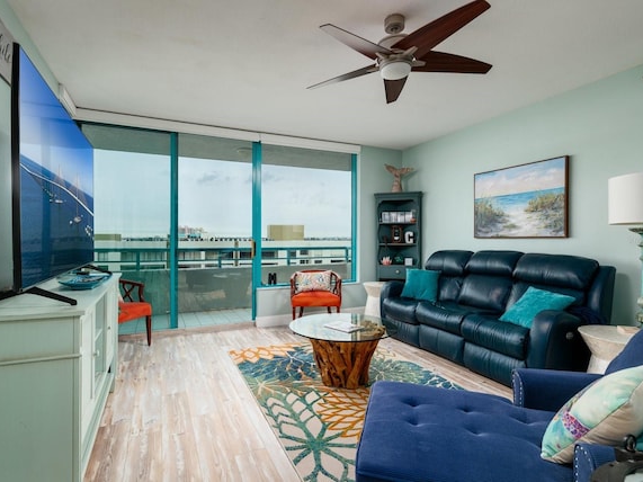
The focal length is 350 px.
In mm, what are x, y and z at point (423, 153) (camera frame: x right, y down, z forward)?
(1504, -1284, 5222)

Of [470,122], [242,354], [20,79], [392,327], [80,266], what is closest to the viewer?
[20,79]

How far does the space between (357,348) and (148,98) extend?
311 cm

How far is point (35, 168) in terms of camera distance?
155cm

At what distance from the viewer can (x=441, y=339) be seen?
133 inches

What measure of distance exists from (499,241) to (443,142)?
1621 millimetres

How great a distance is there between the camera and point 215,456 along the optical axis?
1872 millimetres

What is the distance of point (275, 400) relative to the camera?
2526 millimetres

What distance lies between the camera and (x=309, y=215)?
527 cm

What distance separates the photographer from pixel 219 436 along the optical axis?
6.78ft

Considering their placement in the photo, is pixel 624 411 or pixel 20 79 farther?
pixel 20 79

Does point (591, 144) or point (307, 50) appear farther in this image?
point (591, 144)

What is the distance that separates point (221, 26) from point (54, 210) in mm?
1526

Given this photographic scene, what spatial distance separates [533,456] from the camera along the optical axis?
3.94 ft

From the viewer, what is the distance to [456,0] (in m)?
2.09

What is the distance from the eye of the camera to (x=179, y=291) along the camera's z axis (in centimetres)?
448

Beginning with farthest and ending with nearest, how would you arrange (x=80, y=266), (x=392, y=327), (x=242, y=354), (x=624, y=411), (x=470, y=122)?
(x=470, y=122), (x=242, y=354), (x=392, y=327), (x=80, y=266), (x=624, y=411)

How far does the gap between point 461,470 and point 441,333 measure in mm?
2391

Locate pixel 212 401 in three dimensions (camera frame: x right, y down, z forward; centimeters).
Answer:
(-79, 116, 251)

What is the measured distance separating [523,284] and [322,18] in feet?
9.59

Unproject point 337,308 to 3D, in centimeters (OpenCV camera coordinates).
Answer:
(20, 88, 462)

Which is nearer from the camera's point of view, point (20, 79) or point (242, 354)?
point (20, 79)

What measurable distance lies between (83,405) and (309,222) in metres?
3.92
